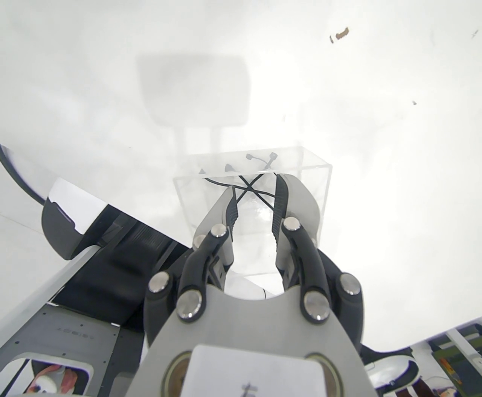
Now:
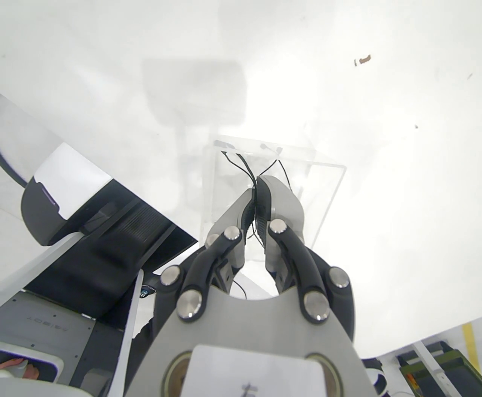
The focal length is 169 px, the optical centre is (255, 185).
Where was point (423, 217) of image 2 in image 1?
[436, 202]
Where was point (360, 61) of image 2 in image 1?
[336, 36]
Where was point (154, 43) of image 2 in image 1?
[108, 52]
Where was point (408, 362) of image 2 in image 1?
[440, 347]
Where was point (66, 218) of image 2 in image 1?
[82, 233]
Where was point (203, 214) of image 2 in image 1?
[193, 222]
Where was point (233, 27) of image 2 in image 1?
[186, 20]
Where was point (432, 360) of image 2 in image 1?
[467, 344]
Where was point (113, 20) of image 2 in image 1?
[63, 35]
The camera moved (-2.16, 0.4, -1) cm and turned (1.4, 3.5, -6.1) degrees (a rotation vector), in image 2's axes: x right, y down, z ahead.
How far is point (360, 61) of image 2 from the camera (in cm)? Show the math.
Match in image 1: (336, 36)
Lens distortion: small
Without the rotation = (336, 36) rotated by (-1.4, -3.5, 6.1) degrees = (336, 56)
Disparity in x = 336 − 360 = -24 px
Pixels from centre = 336 − 255 = 81 px
Depth = (focal length × move right − pixels from centre × move ahead) ÷ disparity = (169 × (-2.16) − 81 × (-1)) ÷ (-24) = (-365.04 − (-81)) ÷ (-24) = -284.04 ÷ (-24) = 11.8 cm
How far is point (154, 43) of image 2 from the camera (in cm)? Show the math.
Match in image 1: (108, 52)
Lens distortion: small
Without the rotation = (108, 52) rotated by (-1.4, -3.5, 6.1) degrees = (108, 36)
Disparity in x = 108 − 154 = -46 px
Pixels from centre = 108 − 255 = -147 px
Depth = (focal length × move right − pixels from centre × move ahead) ÷ disparity = (169 × (-2.16) − (-147) × (-1)) ÷ (-46) = (-365.04 − 147) ÷ (-46) = -512.04 ÷ (-46) = 11.1 cm
